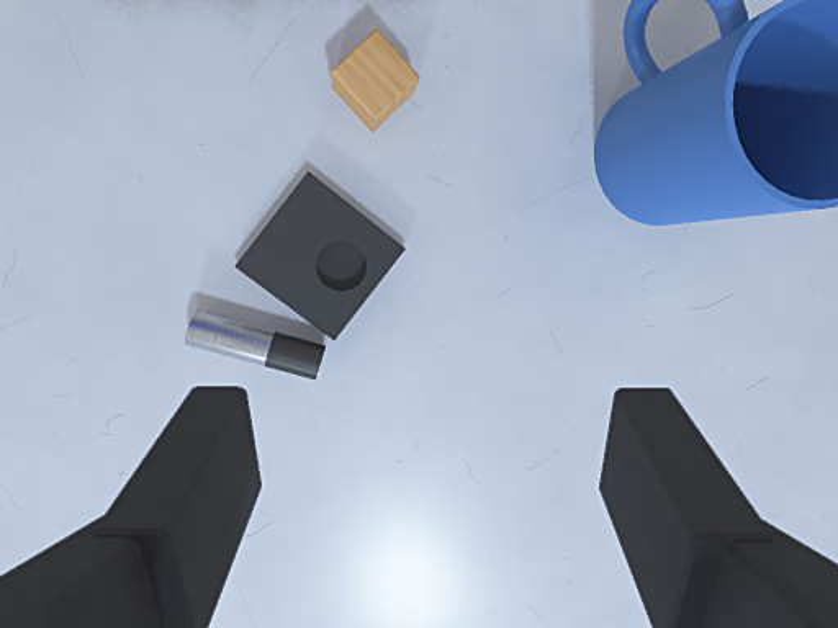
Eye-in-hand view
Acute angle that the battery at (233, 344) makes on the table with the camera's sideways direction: 17 degrees
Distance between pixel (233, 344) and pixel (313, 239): 6 centimetres
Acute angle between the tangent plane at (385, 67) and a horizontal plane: 0 degrees
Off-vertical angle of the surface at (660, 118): 0 degrees
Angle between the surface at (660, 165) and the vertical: 0 degrees
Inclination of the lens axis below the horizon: 81 degrees
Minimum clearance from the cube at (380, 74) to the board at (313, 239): 4 centimetres
